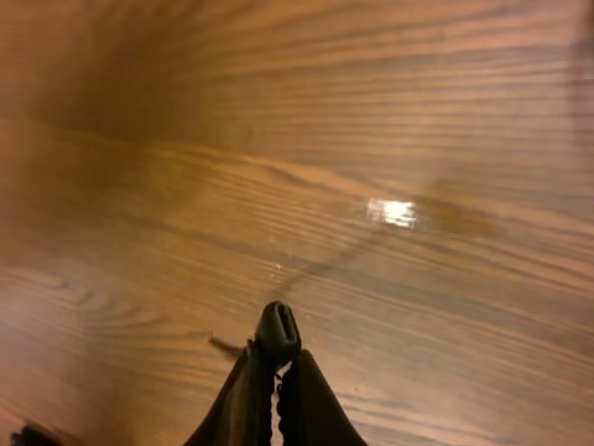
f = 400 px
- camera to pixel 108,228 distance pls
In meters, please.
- 0.395 metres
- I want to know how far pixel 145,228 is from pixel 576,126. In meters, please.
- 0.347 metres
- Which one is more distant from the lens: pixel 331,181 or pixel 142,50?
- Pixel 142,50
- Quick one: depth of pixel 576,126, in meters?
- 0.246 metres
